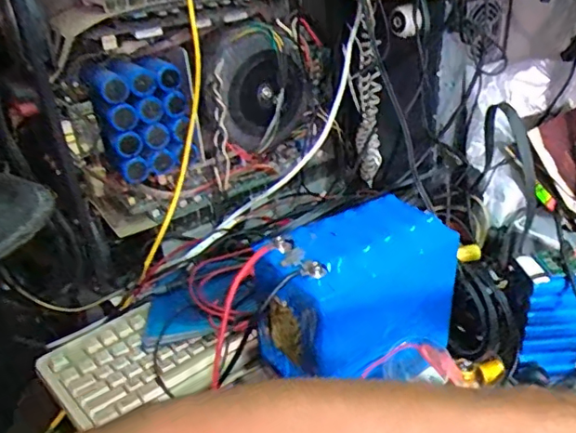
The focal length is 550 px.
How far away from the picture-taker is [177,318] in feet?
2.04

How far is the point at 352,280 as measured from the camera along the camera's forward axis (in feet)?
1.60

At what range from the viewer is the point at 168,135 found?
727 millimetres

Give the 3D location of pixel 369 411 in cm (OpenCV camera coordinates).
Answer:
(5.0, 11.9, 34.1)

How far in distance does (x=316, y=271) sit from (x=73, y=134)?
386mm

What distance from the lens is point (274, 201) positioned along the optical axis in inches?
33.78

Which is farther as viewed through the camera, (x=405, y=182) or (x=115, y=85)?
(x=405, y=182)

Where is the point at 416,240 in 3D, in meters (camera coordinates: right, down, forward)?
(0.125, 0.023, 0.531)

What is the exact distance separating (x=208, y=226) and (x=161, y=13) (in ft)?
1.01

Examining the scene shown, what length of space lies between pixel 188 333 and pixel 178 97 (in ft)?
1.00

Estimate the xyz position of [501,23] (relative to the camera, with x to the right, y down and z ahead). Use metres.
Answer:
(0.307, -0.278, 0.775)

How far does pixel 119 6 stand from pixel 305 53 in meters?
0.26

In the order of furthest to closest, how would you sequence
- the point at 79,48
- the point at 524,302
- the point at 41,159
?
the point at 41,159, the point at 79,48, the point at 524,302

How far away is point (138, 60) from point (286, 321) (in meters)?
0.41

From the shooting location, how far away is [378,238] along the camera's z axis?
52.7cm

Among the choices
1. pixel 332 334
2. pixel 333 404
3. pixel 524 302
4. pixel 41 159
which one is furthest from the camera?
pixel 41 159

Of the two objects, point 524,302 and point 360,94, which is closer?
point 524,302

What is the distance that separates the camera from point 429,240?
0.54 metres

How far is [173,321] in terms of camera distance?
61.9 cm

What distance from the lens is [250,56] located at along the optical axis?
0.75 meters

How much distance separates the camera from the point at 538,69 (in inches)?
28.82

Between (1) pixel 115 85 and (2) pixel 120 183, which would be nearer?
(1) pixel 115 85

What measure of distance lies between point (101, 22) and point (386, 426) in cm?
56.7
